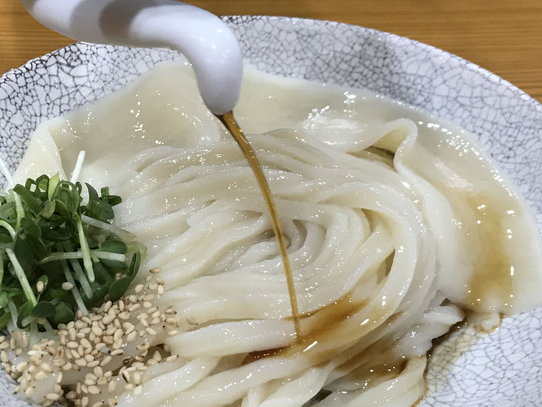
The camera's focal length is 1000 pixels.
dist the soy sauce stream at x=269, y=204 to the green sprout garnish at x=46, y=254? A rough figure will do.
72 millimeters
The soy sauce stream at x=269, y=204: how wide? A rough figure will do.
3 millimeters
